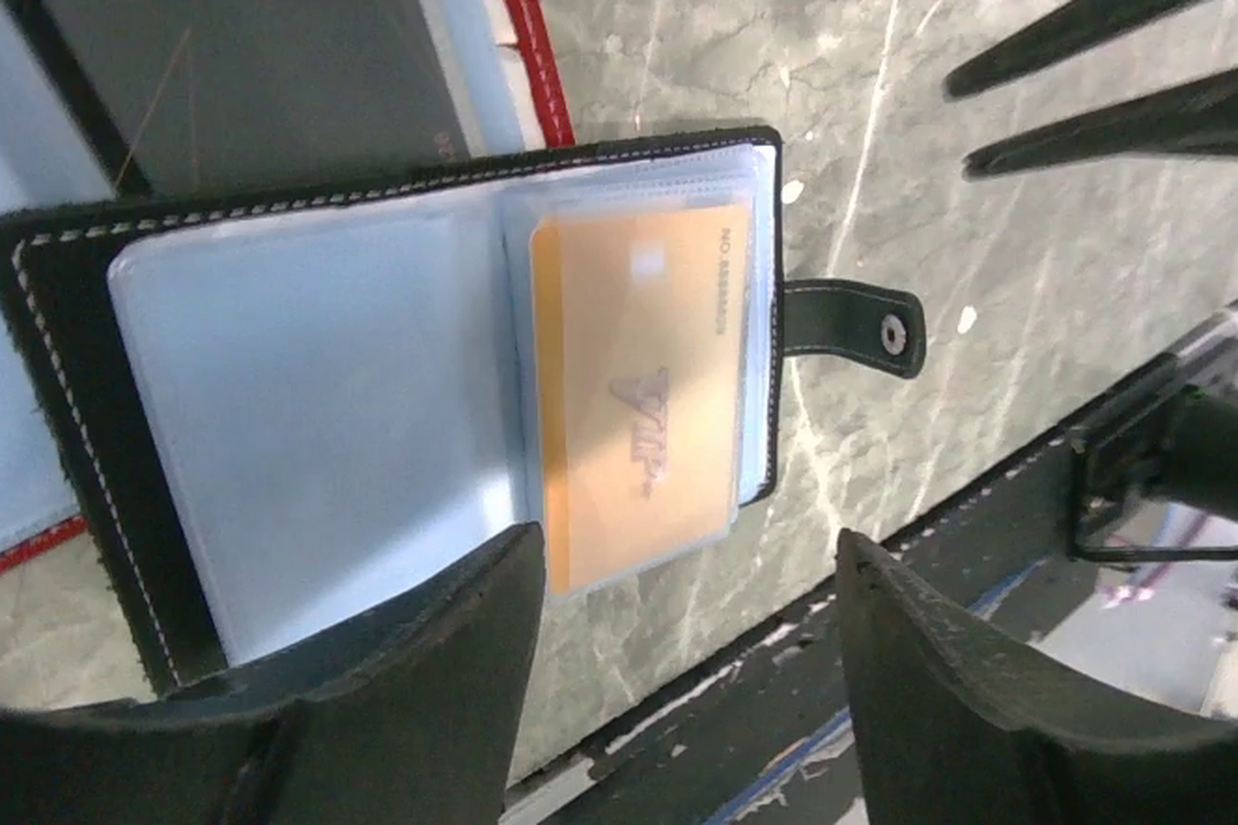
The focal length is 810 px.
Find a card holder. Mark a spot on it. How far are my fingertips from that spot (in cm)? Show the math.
Where the fingertips would meet: pixel (687, 544), depth ≈ 14.9 cm
Card holder: pixel (368, 370), depth ≈ 14.2 cm
Ahead = object depth - fingertip depth = 14.2 - 14.9 = -0.7 cm
Right of the fingertips ≈ -5.6 cm
Down from the fingertips ≈ -3.1 cm
Total distance = √(ahead² + right² + down²) = √((-0.7)² + (-5.6)² + (-3.1)²) = 6.4 cm
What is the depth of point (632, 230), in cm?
16.4
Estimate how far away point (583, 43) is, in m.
0.165
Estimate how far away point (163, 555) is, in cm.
12.9
